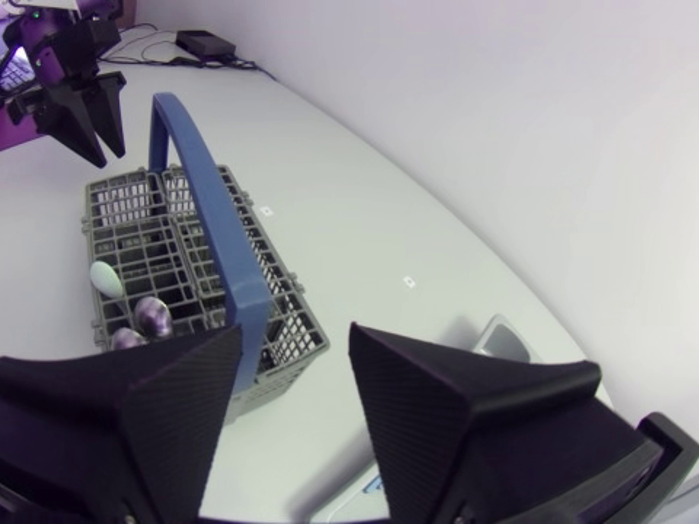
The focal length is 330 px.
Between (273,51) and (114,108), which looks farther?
(273,51)

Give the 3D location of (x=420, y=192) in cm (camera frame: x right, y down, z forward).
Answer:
(15.3, -14.5, 68.6)

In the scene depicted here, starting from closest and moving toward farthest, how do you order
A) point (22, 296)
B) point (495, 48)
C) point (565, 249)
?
1. point (22, 296)
2. point (495, 48)
3. point (565, 249)

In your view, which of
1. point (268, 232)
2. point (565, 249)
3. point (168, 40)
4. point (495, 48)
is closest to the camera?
point (268, 232)

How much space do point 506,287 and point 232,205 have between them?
22.48 inches

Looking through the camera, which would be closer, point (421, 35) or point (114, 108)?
point (114, 108)

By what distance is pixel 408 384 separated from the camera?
80mm

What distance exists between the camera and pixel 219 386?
0.09 metres

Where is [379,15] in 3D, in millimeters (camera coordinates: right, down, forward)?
(90, -550, 594)

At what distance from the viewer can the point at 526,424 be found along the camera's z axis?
53 mm

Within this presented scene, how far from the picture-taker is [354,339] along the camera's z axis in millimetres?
121

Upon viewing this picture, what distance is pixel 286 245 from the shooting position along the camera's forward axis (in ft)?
1.45

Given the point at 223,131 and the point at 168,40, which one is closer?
the point at 223,131

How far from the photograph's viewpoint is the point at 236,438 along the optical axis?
260 millimetres

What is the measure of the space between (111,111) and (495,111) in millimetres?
623

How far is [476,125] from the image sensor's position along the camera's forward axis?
588mm

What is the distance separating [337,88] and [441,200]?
1.257 feet

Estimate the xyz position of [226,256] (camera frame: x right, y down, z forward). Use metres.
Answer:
(-0.051, -0.002, 0.132)

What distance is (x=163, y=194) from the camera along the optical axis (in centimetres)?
25.7

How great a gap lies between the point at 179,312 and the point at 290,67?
849 millimetres

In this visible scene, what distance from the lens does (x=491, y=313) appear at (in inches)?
20.40

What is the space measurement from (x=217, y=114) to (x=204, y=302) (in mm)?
558

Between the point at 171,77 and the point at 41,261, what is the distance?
25.25 inches
